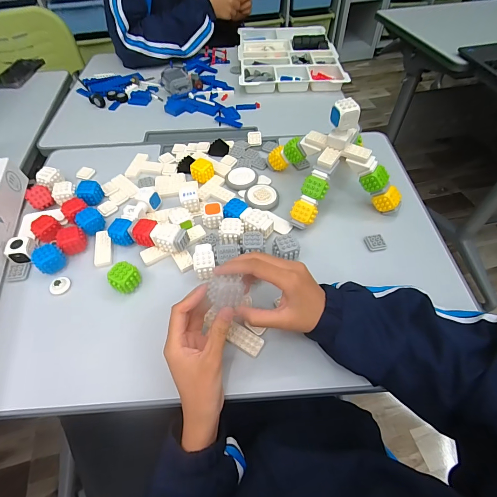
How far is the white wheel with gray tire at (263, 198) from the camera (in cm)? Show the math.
Endpoints: (244, 197), (279, 197)
Actual span ≈ 5.9 cm
Apparent span = 279 - 244 = 35 px
Focal length ≈ 310 px
Depth = focal length × actual span / apparent span = 310 × 5.9 / 35 = 52.3 cm
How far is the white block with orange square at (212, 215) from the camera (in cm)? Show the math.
Endpoints: (212, 202), (212, 229)
Actual span ≈ 4.3 cm
Apparent span = 229 - 202 = 27 px
Depth = focal length × actual span / apparent span = 310 × 4.3 / 27 = 49.4 cm
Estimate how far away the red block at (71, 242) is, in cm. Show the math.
Endpoints: (55, 240), (87, 240)
Actual span ≈ 4.8 cm
Apparent span = 87 - 55 = 32 px
Depth = focal length × actual span / apparent span = 310 × 4.8 / 32 = 46.5 cm
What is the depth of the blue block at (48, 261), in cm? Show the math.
Endpoints: (30, 259), (67, 259)
Actual span ≈ 5.3 cm
Apparent span = 67 - 30 = 37 px
Depth = focal length × actual span / apparent span = 310 × 5.3 / 37 = 44.4 cm
